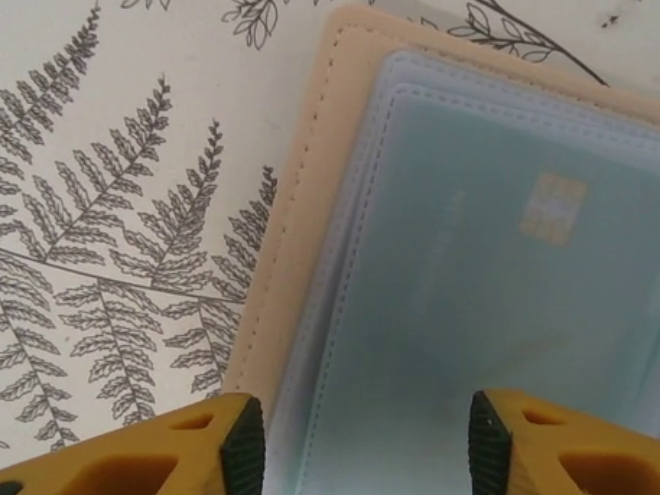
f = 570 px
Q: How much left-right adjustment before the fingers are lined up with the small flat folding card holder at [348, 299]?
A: Left 0.003 m.
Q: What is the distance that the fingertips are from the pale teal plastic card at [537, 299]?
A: 0.037 m.
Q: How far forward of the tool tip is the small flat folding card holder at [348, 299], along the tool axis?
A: 0.020 m.
